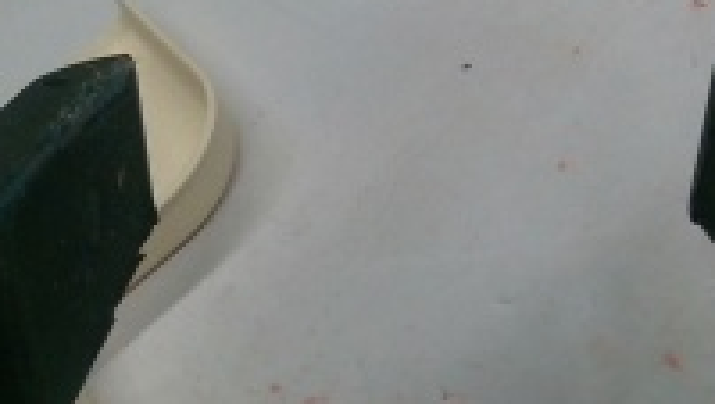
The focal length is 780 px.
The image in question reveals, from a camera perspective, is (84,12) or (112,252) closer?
(112,252)

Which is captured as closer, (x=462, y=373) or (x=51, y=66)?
(x=462, y=373)

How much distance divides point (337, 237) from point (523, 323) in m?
0.052

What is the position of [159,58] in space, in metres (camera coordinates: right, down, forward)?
(-0.063, -0.045, 0.245)

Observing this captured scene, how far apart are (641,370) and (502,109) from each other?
77mm

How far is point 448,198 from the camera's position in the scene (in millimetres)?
193

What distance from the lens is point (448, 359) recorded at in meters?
0.170

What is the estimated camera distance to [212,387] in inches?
7.29

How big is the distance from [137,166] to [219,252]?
10.2 cm

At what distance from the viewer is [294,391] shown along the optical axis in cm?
17.8

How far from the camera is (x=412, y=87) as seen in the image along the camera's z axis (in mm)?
216

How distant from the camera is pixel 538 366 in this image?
0.163 metres

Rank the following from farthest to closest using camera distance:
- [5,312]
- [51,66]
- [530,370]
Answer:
1. [51,66]
2. [530,370]
3. [5,312]

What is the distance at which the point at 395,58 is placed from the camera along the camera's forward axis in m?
0.225

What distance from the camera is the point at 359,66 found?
8.95 inches

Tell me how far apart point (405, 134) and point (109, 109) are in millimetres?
119

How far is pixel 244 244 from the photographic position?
0.671ft

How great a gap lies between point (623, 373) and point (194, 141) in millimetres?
133

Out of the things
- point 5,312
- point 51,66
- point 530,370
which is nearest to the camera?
point 5,312

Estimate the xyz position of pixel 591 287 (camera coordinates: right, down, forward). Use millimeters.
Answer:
(51, 19, 168)

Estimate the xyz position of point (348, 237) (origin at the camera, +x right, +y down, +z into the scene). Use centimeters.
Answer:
(-0.2, 0.9, 19.6)

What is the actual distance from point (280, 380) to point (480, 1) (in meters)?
0.123

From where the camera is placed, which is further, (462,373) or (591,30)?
(591,30)
